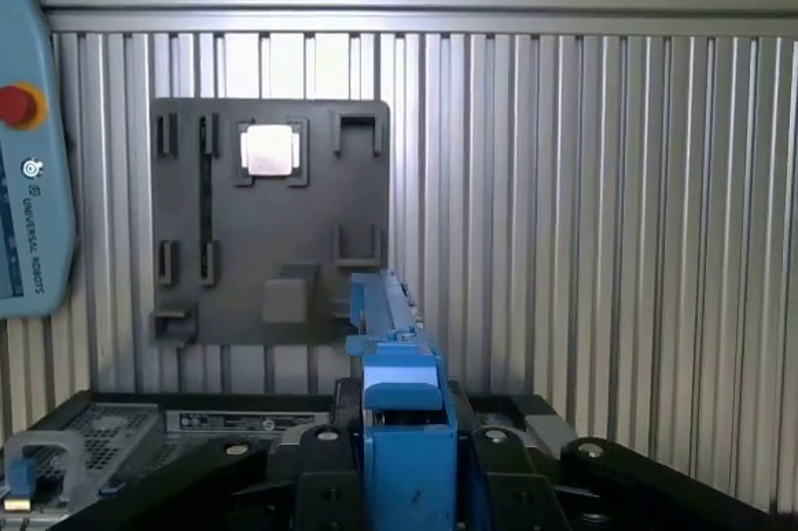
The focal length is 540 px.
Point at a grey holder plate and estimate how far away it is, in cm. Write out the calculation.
Position in the image: (250, 251)
Edge pixels: (269, 100), (269, 346)
Apparent span = 346 - 100 = 246 px
True span: about 21.6 cm
Distance from the camera = focal length * true span / apparent span = 540 * 21.6 / 246 = 47.4 cm
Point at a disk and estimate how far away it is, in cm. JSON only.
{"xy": [403, 421], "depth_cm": 11.9}
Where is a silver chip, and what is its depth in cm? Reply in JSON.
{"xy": [269, 150], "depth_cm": 45.3}
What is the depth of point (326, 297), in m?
0.483
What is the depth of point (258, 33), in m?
0.468
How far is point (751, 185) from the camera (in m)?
0.491
